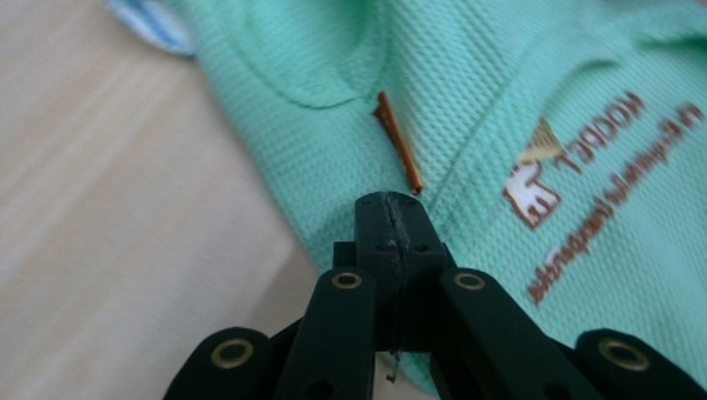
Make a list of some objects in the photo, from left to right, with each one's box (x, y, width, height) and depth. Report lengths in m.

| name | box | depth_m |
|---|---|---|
| blue white cloth | [103, 0, 92, 57] | 0.129 |
| teal baby garment | [165, 0, 542, 387] | 0.125 |
| brown stick | [374, 92, 50, 103] | 0.123 |

